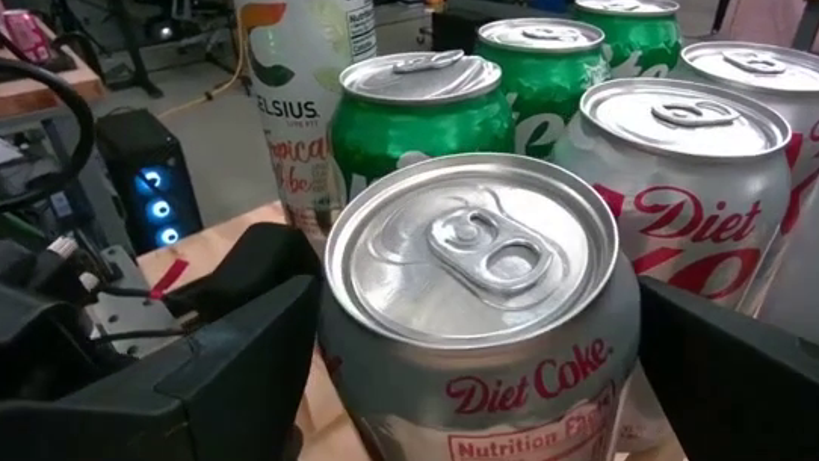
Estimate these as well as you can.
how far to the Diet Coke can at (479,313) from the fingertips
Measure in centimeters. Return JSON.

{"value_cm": 3.0}

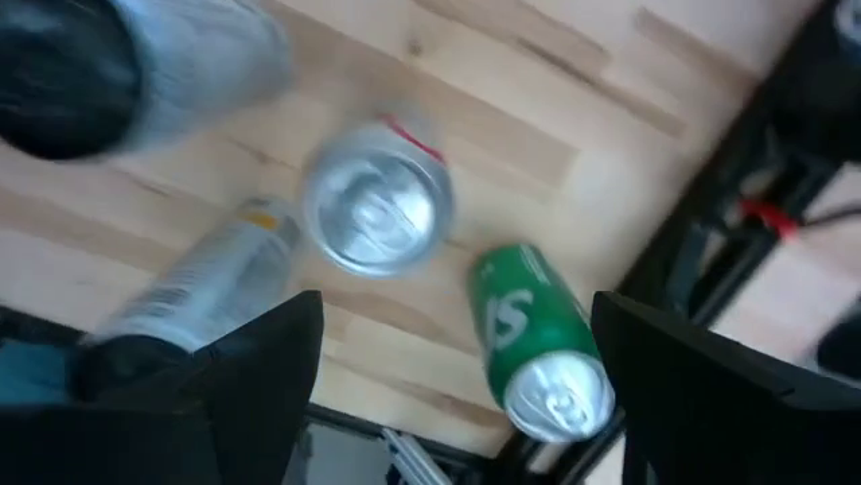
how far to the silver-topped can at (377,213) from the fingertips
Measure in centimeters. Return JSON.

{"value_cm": 6.9}

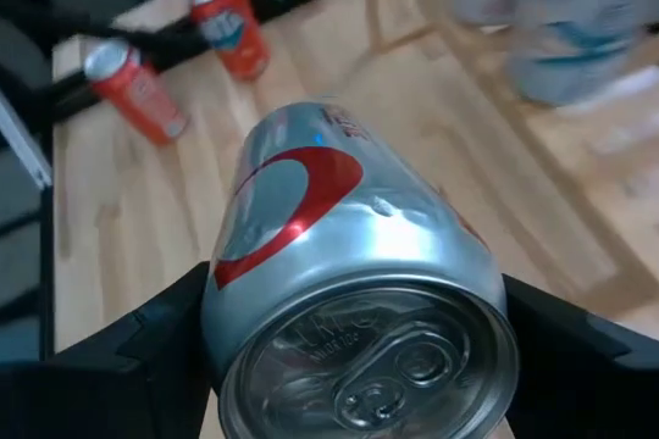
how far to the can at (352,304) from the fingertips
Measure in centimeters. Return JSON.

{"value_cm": 4.3}

